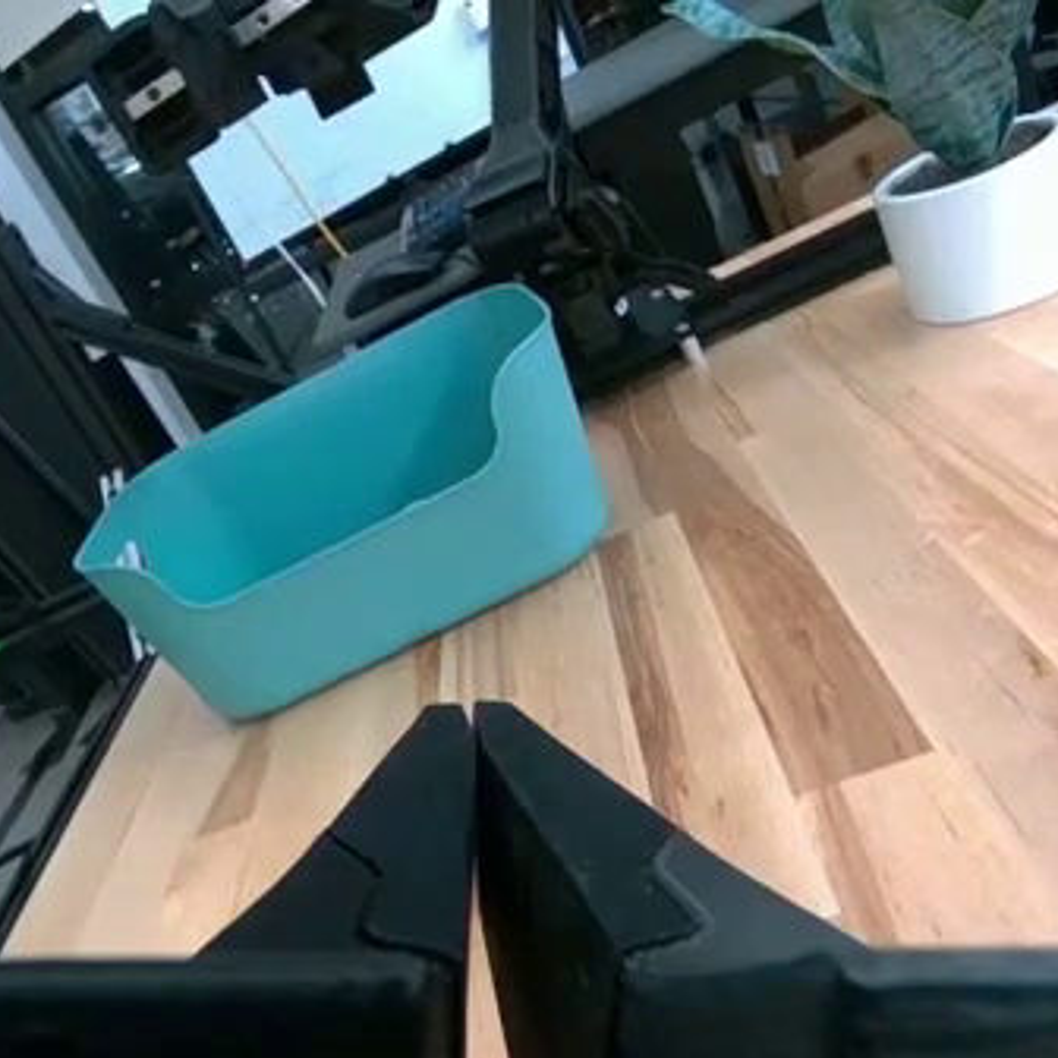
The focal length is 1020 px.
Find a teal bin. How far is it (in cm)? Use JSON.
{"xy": [458, 439], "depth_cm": 62.9}
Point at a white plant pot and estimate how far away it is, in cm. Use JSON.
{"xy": [996, 240], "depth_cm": 51.2}
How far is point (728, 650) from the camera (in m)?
0.404
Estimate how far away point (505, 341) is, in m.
0.593
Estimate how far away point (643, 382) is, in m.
0.693
